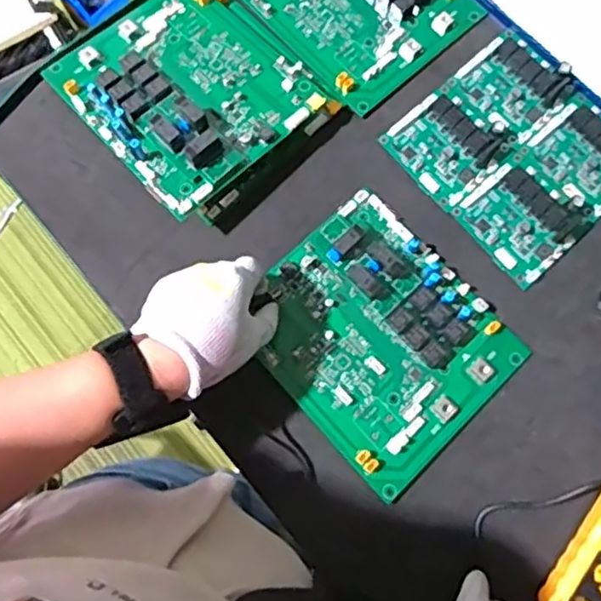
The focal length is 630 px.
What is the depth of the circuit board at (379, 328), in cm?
51.8
